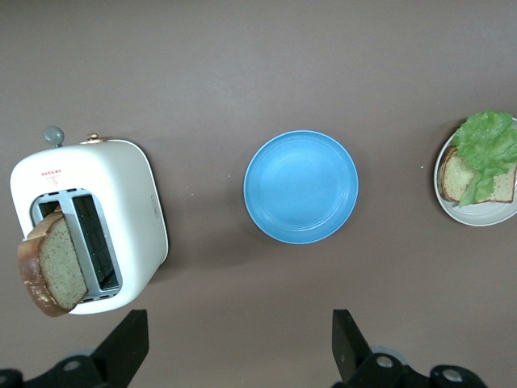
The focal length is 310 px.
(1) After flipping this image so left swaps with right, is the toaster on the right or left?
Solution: right
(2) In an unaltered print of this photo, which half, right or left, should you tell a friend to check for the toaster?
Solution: left
